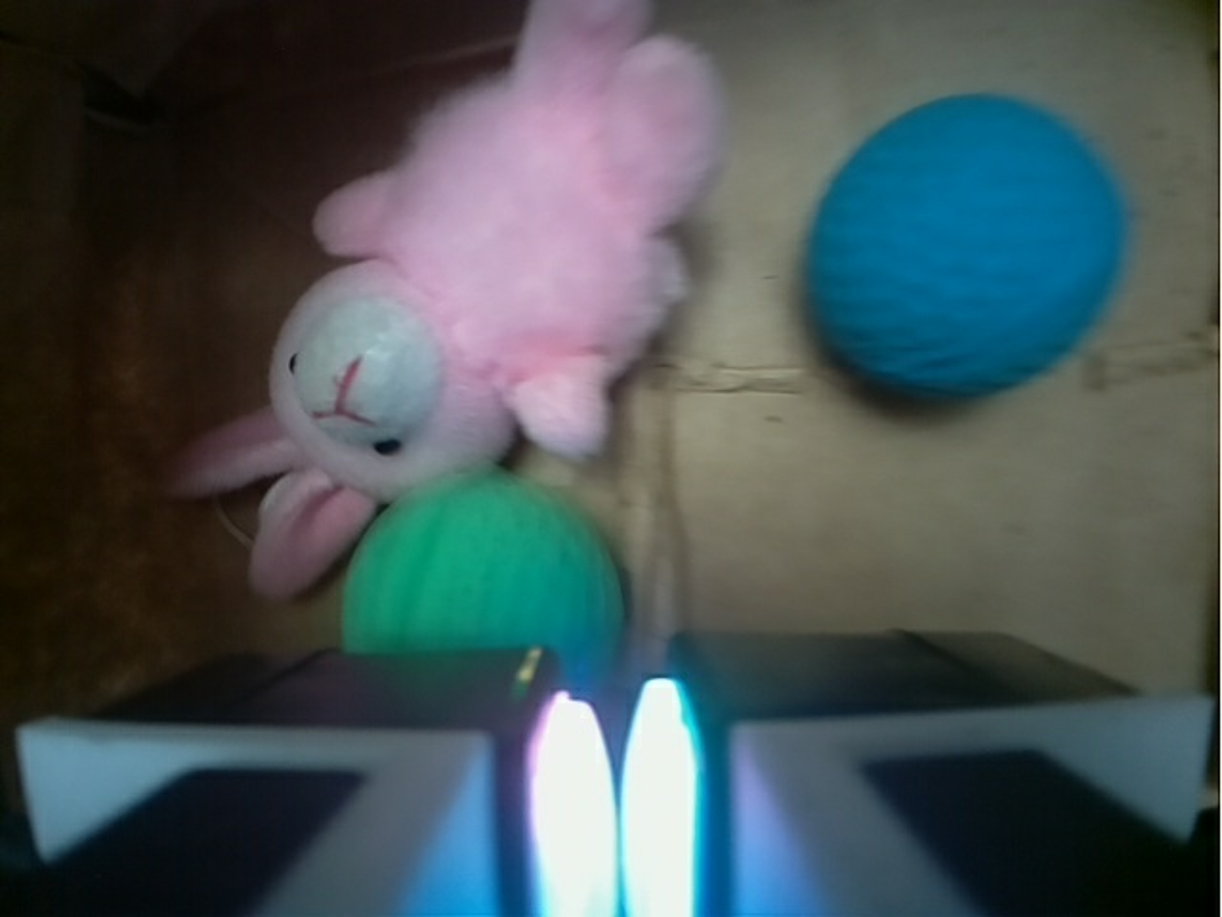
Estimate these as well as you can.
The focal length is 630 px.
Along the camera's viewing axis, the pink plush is 0.080 m out.
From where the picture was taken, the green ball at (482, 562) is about 0.083 m away.
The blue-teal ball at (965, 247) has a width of 0.038 m.
